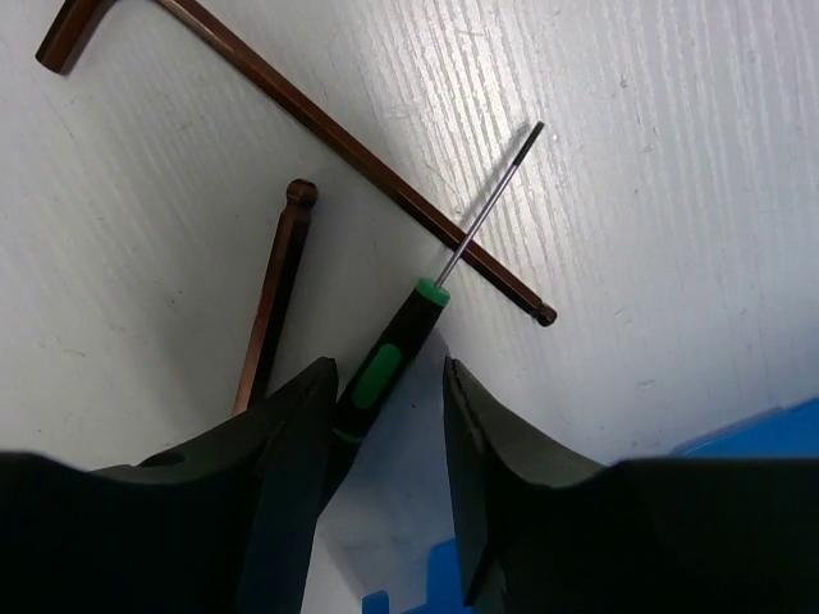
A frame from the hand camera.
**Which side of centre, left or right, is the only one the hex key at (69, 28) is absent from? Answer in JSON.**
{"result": "right"}

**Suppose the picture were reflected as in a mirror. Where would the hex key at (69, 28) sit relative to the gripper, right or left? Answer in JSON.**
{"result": "right"}

